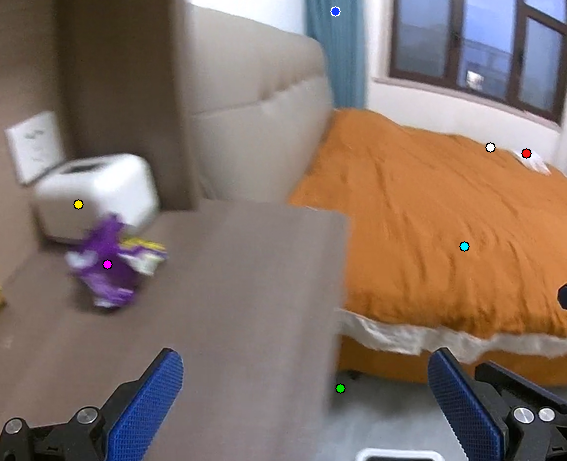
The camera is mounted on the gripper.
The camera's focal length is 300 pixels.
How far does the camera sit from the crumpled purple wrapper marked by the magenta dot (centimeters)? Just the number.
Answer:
23.6
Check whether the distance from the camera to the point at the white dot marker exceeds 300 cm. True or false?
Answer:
false
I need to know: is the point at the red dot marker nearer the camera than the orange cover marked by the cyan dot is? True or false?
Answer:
false
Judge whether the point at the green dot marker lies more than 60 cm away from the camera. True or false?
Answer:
true
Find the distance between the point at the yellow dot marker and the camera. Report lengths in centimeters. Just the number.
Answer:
30.1
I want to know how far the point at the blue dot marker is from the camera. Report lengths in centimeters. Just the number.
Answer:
171.2
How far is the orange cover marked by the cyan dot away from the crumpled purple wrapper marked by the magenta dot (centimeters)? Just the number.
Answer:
85.7
